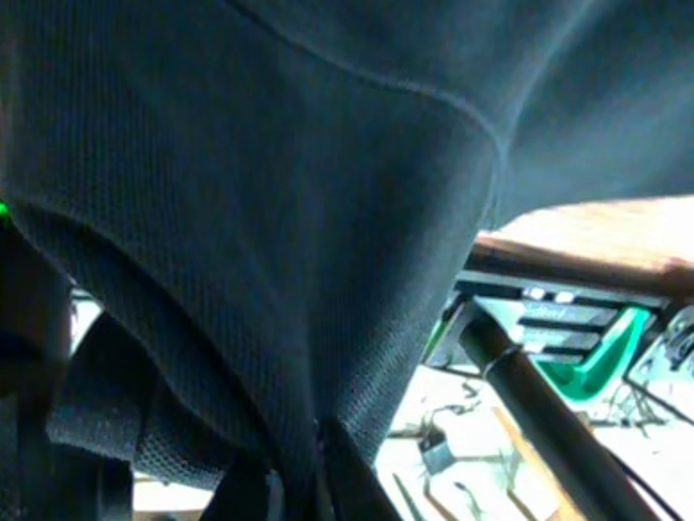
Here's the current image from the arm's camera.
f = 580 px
Estimate how far from the lens pixel (664, 345) is. I need it in millimeters.
Close to 418 millimetres.

Pixel (57, 297): more than 300 millimetres from the lens or not?
No

Depth of pixel (314, 471) from the viewer? I need it in millimeters.
It's 89 millimetres away.

What's the distance from my viewpoint to pixel (229, 518)? I need it in millimeters.
The camera is 63 millimetres from pixel (229, 518).

How far away from the viewer does pixel (345, 448) sit? I need it in millimeters.
82 millimetres from the camera.

